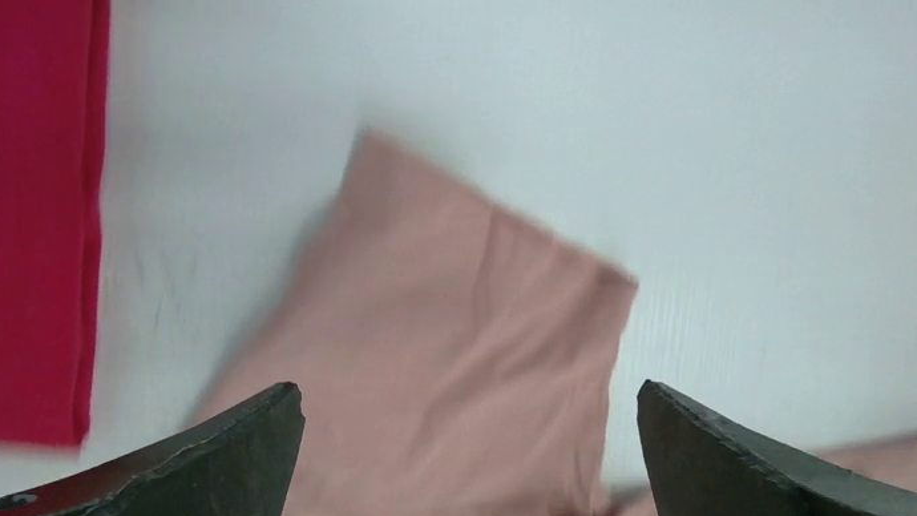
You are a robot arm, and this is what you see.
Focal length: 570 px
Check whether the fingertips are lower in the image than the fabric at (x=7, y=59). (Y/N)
Y
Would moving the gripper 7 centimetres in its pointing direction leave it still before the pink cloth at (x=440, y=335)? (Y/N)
Y
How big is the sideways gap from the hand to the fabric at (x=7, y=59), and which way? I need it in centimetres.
Left 16.7 centimetres
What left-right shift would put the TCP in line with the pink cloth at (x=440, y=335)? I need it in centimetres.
Left 1.8 centimetres
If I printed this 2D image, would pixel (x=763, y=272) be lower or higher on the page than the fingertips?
Higher
